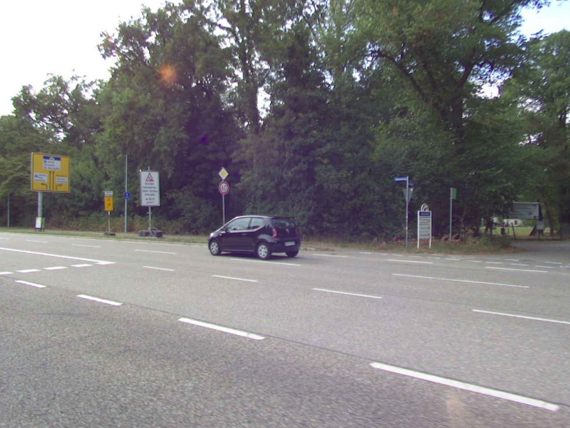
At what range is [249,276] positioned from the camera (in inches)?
425

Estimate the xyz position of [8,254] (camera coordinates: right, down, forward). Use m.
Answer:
(-11.01, 1.57, 17.42)

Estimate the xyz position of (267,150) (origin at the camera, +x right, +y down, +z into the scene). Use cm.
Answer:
(-95, -334, 2427)

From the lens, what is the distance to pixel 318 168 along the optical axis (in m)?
25.8

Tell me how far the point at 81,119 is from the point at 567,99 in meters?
57.5

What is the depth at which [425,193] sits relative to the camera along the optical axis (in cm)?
2347

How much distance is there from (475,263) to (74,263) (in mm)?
12342

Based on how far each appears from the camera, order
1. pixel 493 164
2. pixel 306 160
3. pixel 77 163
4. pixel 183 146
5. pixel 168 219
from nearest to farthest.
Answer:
pixel 306 160, pixel 493 164, pixel 183 146, pixel 168 219, pixel 77 163

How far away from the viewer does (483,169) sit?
24.2 metres

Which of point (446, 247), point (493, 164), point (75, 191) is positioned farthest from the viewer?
point (75, 191)

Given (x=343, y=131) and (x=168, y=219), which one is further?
(x=168, y=219)

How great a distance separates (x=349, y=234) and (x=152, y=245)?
34.4 feet

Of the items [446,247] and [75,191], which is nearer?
[446,247]

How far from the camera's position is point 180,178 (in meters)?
33.0

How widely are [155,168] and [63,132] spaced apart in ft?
109

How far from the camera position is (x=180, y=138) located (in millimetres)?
29308

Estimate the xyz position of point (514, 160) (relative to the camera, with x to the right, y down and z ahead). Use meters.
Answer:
(11.76, -2.68, 23.49)

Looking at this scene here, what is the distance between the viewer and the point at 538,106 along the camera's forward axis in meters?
59.1

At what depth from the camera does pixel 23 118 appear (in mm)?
54830

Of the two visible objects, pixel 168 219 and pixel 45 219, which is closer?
pixel 168 219

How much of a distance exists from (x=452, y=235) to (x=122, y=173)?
29802 millimetres

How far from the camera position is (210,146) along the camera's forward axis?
3384 centimetres

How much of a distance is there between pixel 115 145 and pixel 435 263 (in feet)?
102
